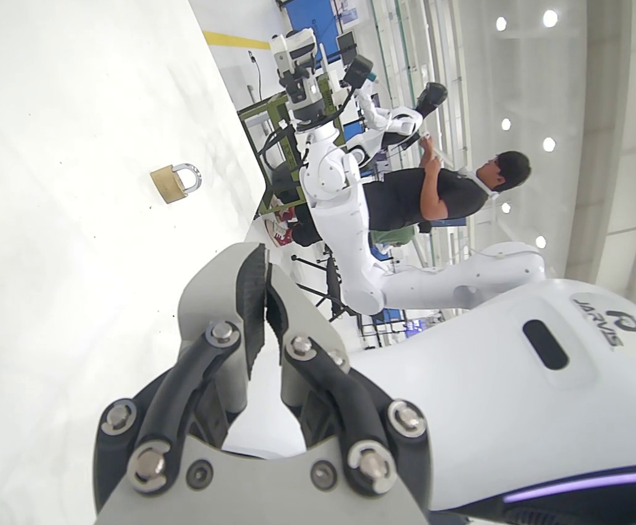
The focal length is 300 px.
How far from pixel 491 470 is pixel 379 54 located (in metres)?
6.084

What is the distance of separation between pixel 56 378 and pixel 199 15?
2.838 metres

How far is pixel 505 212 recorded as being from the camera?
214.54 inches

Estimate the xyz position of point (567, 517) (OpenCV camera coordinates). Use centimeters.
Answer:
(24.1, 24.2, 28.1)

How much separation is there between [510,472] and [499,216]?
240.55 inches

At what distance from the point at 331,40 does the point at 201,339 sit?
6.085 meters

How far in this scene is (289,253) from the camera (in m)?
2.923

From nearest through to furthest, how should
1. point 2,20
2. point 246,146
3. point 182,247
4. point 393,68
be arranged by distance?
point 2,20 → point 182,247 → point 246,146 → point 393,68

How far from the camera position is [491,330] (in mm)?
391

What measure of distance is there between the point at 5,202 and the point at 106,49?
9.90 inches

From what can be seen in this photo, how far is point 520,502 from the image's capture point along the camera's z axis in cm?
30.0

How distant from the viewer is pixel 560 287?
1.293 feet

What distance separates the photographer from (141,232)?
316 millimetres

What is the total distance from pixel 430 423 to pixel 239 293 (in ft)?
1.120

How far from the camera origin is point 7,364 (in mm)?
160

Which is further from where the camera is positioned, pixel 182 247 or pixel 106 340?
pixel 182 247

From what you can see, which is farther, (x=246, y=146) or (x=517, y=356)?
(x=246, y=146)

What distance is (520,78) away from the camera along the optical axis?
4230mm

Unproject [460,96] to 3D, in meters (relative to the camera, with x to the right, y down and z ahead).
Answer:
(2.205, -2.567, 4.860)

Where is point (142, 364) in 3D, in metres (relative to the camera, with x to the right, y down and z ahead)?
(-0.182, 0.106, 0.278)

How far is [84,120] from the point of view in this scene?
264 mm

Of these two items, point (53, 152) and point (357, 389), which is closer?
point (357, 389)

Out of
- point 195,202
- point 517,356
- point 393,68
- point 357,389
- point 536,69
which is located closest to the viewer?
point 357,389
